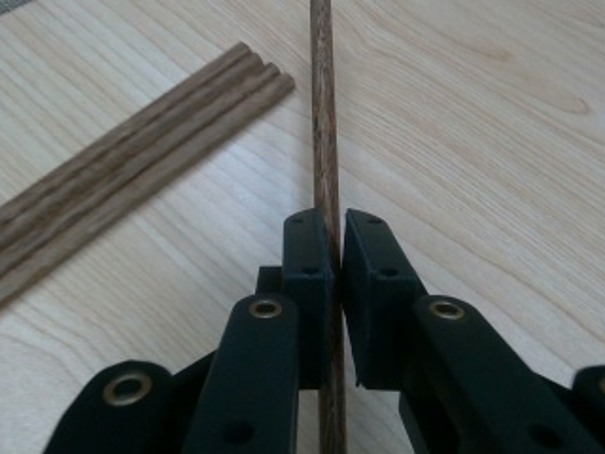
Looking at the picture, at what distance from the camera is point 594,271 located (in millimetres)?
149

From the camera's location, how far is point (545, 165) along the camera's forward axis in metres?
0.167

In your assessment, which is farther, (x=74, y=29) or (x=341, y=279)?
(x=74, y=29)

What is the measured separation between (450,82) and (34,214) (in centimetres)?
16.8

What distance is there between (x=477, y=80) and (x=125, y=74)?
14.9cm

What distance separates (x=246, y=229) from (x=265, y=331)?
73 millimetres

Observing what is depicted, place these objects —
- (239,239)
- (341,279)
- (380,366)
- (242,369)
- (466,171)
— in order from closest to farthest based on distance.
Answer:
1. (242,369)
2. (380,366)
3. (341,279)
4. (239,239)
5. (466,171)

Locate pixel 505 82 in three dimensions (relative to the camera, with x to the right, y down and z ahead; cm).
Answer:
(9.1, -6.5, 18.5)

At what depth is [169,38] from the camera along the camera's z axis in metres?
0.169

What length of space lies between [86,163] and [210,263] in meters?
0.053

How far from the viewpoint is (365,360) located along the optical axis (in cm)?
7.9

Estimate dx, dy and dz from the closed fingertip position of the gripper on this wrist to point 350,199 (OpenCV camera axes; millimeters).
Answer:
(12, -16, 35)

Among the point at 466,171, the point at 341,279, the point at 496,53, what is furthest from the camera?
the point at 496,53

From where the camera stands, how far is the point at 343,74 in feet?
0.569

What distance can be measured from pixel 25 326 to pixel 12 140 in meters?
0.067

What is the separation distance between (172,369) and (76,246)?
0.157ft

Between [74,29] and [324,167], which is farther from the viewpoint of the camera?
[74,29]

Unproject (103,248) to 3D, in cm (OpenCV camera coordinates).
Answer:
(-6.2, 0.7, 12.6)

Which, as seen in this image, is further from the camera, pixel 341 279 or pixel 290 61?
pixel 290 61

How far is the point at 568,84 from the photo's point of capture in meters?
0.191

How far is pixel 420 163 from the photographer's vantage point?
0.159m

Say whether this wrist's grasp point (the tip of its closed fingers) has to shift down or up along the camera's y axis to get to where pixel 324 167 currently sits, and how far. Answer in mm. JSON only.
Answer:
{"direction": "up", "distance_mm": 23}

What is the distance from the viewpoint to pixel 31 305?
4.57 inches

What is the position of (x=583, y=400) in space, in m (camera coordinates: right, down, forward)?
(0.038, 0.024, 0.057)

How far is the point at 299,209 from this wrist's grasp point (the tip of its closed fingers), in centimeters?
3.3

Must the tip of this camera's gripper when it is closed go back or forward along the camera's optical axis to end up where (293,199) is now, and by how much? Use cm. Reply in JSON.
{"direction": "forward", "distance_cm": 3.1}

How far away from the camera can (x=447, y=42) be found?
19.2cm
